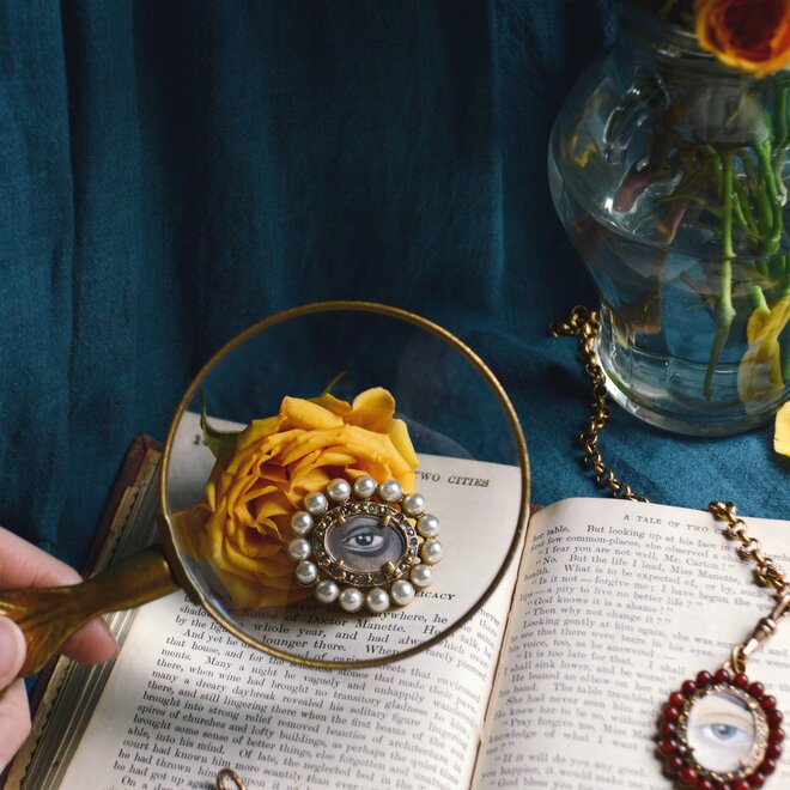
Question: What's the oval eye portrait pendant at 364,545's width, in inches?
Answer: My estimate is 1.7 in.

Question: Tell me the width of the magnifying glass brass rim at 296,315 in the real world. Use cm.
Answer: Just about 10.4 cm.

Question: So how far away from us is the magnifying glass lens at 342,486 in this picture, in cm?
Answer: 49.5 cm.

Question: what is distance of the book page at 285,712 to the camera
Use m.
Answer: I'd say 0.503 m.

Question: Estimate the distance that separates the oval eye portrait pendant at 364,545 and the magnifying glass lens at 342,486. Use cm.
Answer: That's roughly 1.8 cm.

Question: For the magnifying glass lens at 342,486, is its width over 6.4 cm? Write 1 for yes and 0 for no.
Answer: 1

